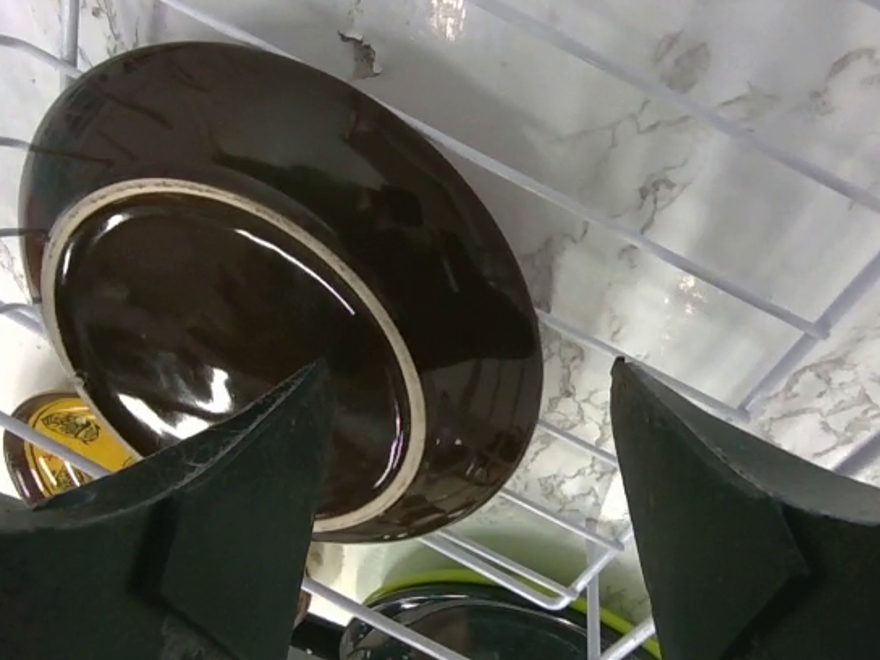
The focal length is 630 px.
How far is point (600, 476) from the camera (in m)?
0.208
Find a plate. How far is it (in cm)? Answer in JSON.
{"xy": [249, 224], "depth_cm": 13.6}
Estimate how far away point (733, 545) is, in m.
0.079
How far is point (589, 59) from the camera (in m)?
0.142
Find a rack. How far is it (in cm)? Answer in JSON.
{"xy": [549, 594], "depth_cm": 24.1}
